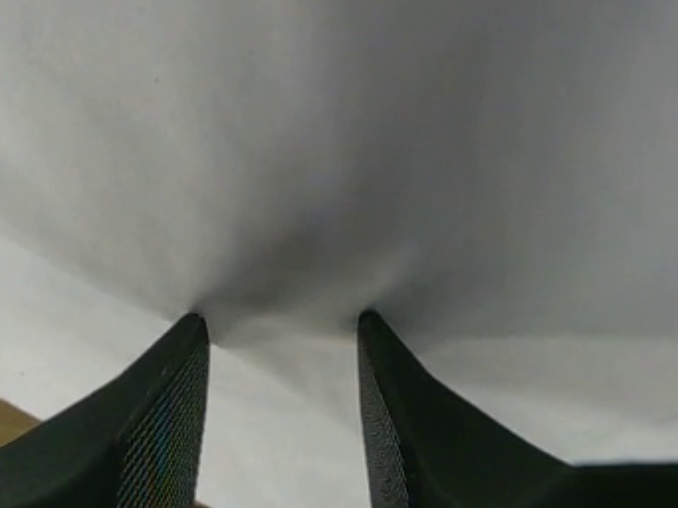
In this image, the white cloth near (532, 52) sits on the gripper's right.
